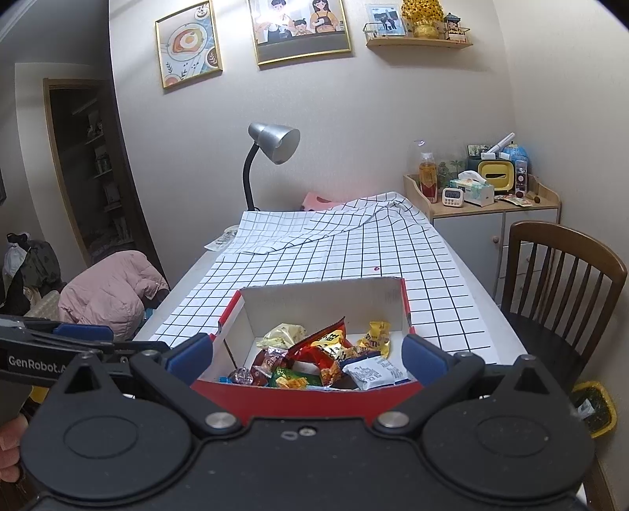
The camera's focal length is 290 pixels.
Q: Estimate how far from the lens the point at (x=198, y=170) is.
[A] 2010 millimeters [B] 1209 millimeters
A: [B]
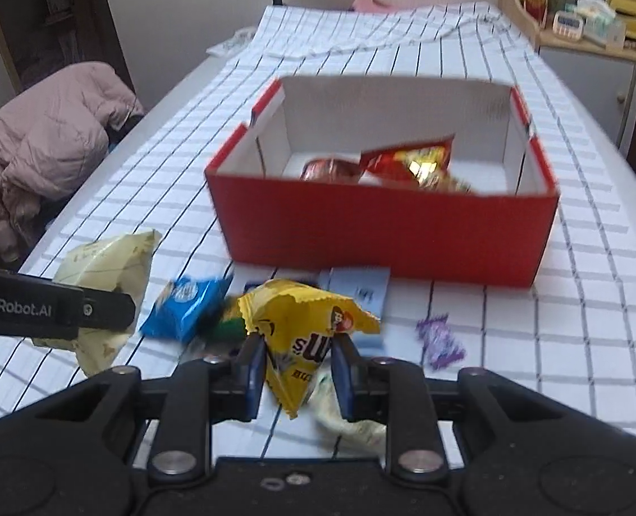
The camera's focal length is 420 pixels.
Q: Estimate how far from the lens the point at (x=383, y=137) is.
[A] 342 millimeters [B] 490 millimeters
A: [B]
